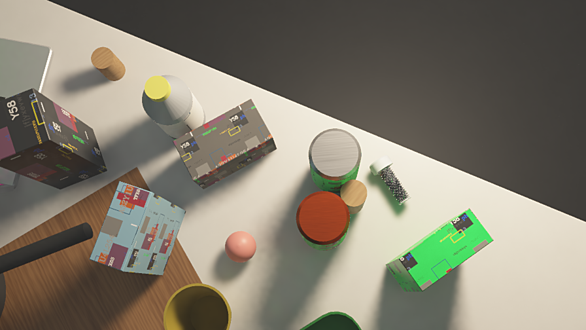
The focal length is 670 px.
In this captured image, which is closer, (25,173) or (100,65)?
(25,173)

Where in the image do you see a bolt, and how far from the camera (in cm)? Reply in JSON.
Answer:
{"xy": [389, 178], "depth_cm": 91.8}

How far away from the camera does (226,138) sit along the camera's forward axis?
88.7 cm

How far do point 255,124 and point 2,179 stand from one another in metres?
0.380

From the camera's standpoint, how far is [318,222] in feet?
2.664

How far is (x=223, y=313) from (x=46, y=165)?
304mm

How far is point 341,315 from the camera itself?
0.906 m

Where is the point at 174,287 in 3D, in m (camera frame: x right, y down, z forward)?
(-0.165, 0.170, 0.928)

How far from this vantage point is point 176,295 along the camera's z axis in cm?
83.7

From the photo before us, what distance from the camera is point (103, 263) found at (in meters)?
0.753

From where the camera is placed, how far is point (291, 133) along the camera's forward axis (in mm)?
960

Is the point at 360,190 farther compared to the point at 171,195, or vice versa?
the point at 171,195

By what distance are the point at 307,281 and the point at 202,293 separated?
14.3 cm

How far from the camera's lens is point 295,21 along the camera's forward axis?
1896mm

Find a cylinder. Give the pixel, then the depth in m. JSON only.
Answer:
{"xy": [354, 195], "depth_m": 0.851}

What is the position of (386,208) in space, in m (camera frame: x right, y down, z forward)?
(0.131, 0.061, 0.933)

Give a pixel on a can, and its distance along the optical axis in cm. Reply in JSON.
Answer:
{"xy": [323, 220], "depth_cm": 81.2}

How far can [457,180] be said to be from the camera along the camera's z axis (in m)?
0.935

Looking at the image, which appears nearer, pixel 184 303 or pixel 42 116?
pixel 42 116

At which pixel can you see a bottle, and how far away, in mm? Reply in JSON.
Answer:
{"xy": [172, 105], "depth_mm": 842}

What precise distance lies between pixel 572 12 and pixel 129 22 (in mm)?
1248
